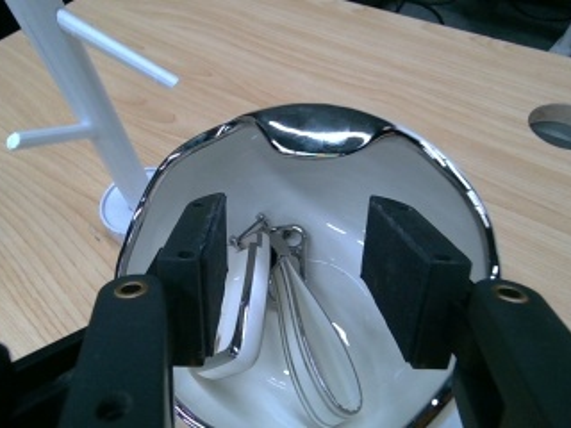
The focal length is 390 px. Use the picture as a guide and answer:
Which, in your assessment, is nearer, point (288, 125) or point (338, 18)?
point (288, 125)

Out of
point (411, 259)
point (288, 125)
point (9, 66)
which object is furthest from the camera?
point (9, 66)

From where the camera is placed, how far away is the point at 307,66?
1.152 ft

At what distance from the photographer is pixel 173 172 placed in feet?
0.496

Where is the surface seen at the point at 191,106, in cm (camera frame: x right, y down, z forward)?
(-8.1, -9.3, 33.1)

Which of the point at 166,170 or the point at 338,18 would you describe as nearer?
the point at 166,170

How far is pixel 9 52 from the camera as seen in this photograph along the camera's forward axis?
412 millimetres

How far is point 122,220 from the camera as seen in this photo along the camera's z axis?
0.246 m

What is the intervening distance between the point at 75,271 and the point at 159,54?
244 millimetres

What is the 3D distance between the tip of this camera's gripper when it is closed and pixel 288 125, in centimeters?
4.2

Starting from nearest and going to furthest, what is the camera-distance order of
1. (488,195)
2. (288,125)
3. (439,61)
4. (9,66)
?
(288,125), (488,195), (439,61), (9,66)

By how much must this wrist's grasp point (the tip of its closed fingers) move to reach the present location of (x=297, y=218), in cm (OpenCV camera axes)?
(0.3, -0.4, 8.2)

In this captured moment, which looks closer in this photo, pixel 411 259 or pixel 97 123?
pixel 411 259

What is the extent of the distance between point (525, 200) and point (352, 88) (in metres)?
0.157

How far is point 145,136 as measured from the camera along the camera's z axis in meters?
0.313

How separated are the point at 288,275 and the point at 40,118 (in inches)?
11.68

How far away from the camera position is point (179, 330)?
7.6 centimetres

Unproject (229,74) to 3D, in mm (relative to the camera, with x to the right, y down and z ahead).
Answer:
(-52, -129, 355)

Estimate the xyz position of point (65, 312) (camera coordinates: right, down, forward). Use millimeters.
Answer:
(-132, 59, 225)

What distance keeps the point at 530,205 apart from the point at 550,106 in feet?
0.346

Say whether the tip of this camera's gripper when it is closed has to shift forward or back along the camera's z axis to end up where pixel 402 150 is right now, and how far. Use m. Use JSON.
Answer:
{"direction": "forward", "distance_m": 0.025}

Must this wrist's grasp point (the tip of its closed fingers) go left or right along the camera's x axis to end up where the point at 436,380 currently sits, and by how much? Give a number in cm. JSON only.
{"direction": "right", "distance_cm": 3.4}

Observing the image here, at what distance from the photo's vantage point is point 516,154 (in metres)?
0.274

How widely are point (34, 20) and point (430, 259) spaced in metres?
0.172

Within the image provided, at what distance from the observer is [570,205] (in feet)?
0.807

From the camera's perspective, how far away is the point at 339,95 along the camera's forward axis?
0.325 metres

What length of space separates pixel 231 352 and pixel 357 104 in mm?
241
